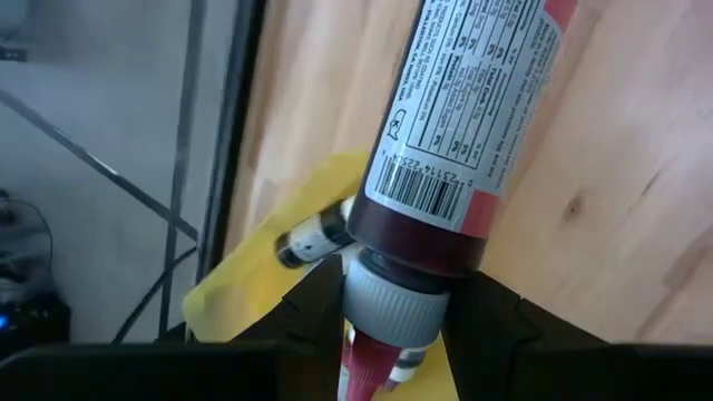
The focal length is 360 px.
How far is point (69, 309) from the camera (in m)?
2.680
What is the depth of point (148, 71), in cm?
166.3
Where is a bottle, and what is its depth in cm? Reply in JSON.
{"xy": [484, 43], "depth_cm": 7.3}
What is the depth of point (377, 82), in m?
0.276
